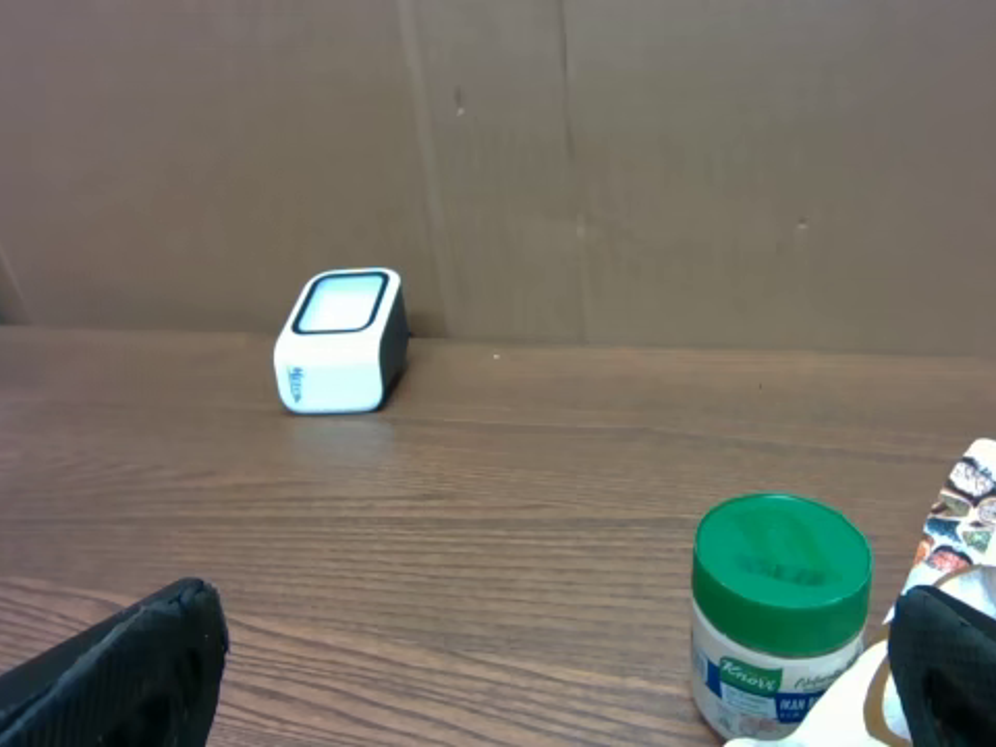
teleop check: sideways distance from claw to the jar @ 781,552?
7.7 cm to the right
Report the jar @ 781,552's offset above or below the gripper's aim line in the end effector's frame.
9.4 cm down
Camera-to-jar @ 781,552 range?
24.9 cm
